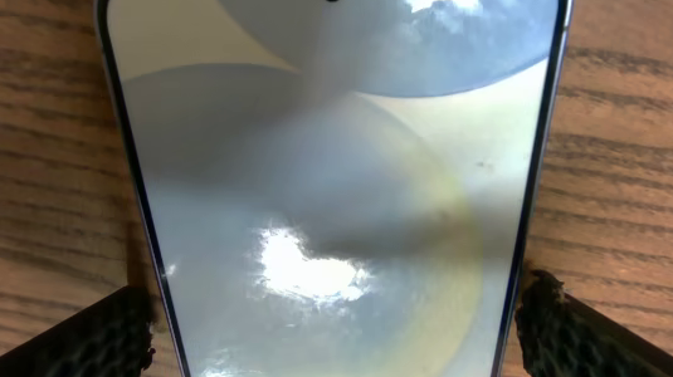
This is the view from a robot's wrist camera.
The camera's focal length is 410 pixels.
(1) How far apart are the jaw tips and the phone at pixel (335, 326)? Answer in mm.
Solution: Roughly 6 mm.
